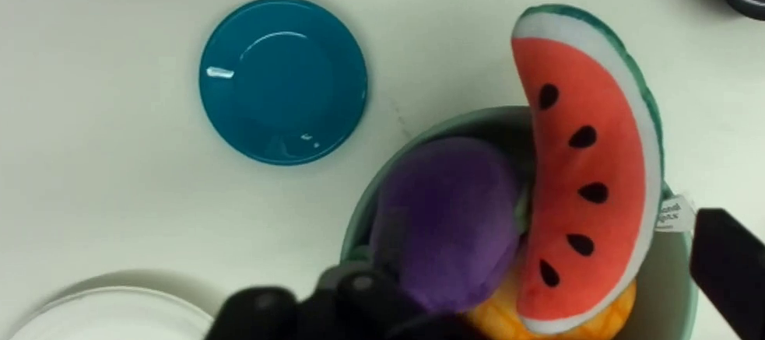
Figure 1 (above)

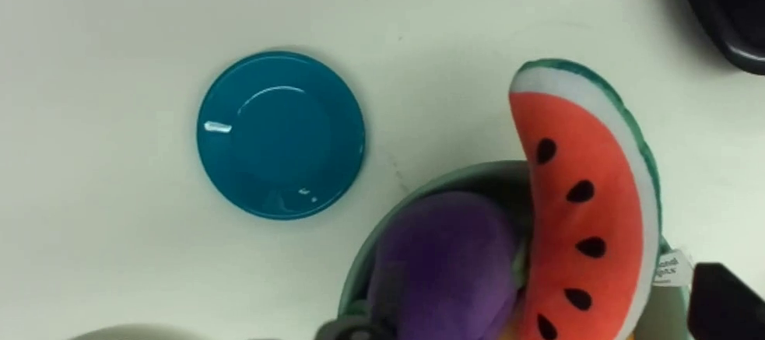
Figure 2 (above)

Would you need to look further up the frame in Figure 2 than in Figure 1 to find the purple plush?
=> No.
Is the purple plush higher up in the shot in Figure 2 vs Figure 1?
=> No.
